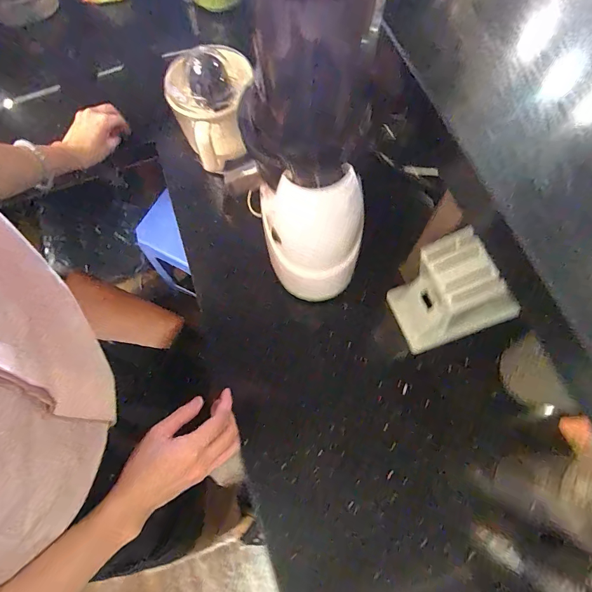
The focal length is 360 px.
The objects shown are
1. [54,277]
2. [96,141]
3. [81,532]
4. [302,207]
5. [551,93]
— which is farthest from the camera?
[551,93]

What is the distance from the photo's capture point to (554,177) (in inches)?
62.58

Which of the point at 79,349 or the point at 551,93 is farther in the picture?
the point at 551,93

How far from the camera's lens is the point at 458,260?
392mm

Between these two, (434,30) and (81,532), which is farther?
(434,30)

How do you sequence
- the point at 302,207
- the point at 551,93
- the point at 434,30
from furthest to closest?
the point at 551,93
the point at 434,30
the point at 302,207

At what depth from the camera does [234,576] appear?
1.171 meters

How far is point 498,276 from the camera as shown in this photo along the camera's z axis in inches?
14.66

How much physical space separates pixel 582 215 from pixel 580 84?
1.790 feet

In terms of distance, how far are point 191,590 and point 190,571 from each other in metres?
0.050

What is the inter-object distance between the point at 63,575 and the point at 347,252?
0.451 m

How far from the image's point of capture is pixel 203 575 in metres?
1.178

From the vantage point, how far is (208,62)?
1.717ft

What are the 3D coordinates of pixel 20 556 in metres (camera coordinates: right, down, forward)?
(-0.220, 0.209, 0.285)

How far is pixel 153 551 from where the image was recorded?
53.4 centimetres

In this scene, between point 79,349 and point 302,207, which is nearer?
point 79,349

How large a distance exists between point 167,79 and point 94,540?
0.590 meters

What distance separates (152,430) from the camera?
1.343 feet

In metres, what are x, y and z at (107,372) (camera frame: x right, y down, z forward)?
(-0.191, 0.078, 0.361)

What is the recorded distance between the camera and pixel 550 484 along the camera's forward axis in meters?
0.472

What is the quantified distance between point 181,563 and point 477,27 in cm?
173.3

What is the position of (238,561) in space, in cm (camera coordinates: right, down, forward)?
(-19.0, 87.9, 117.8)

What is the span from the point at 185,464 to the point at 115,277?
42.65 inches
